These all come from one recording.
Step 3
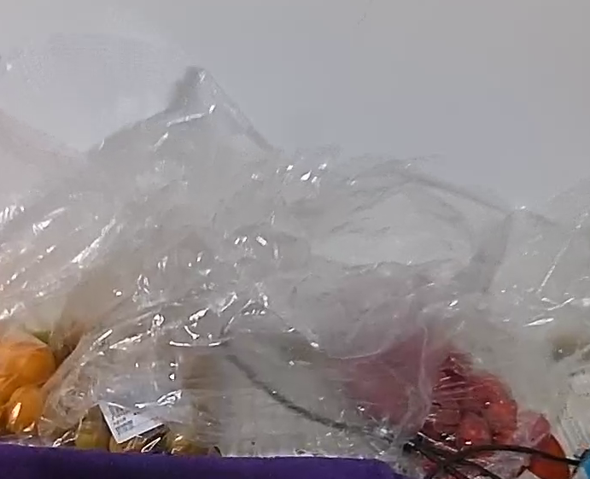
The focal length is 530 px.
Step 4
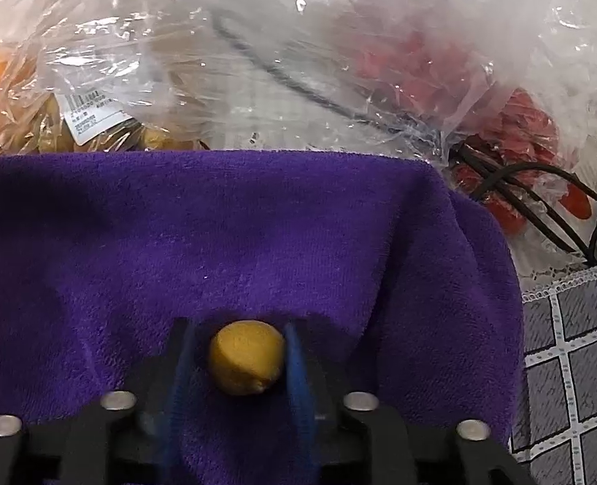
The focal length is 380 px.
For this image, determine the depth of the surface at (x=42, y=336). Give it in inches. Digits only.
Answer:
4.6
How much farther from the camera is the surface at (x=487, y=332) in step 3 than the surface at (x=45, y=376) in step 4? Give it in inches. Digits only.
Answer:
9.3
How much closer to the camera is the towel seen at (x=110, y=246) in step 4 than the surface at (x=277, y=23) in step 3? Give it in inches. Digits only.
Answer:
7.4
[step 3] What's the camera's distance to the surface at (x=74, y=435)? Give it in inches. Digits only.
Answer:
10.8
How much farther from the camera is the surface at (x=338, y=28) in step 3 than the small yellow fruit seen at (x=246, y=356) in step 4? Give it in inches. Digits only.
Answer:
8.7
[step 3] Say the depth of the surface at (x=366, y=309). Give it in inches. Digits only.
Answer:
9.1
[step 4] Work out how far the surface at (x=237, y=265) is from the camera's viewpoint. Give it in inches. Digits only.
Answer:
5.4
